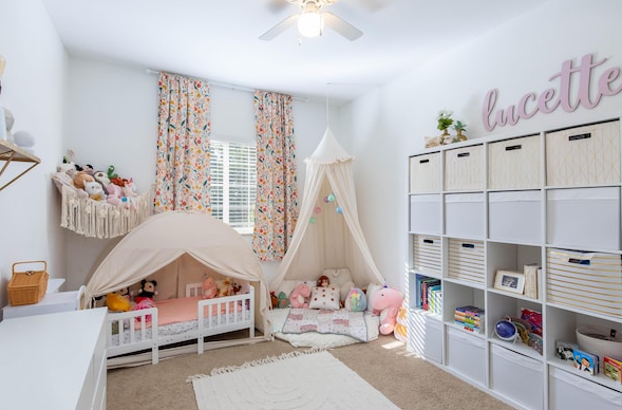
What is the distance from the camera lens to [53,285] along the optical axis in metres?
2.11

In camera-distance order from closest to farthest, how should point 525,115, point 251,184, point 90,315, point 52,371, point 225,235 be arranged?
1. point 52,371
2. point 90,315
3. point 525,115
4. point 225,235
5. point 251,184

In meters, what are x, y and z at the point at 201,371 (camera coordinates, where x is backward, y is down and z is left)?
(-2.62, 1.38, 0.92)

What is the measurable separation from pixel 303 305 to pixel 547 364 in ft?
8.23

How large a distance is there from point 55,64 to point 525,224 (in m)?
3.93

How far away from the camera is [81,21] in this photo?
261 centimetres

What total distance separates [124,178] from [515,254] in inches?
150

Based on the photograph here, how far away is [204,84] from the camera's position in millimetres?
3818

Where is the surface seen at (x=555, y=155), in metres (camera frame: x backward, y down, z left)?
(-2.09, -0.31, -1.55)

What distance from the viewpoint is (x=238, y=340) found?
10.2ft

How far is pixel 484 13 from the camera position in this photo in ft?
8.45

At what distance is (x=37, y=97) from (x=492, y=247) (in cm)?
349

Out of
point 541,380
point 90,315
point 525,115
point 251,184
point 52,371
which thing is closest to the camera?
point 52,371

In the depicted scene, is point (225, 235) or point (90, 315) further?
point (225, 235)

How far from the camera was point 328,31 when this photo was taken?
2.82 m

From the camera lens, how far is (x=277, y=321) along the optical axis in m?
3.59

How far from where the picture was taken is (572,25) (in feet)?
7.59

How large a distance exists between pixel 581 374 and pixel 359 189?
2.97 meters

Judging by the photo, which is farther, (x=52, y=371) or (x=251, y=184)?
(x=251, y=184)

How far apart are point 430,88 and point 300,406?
316cm

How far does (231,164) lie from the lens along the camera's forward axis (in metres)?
4.14

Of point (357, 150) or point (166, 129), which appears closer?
point (166, 129)

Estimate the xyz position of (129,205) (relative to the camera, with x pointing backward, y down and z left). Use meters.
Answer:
(-3.09, 0.01, 1.78)
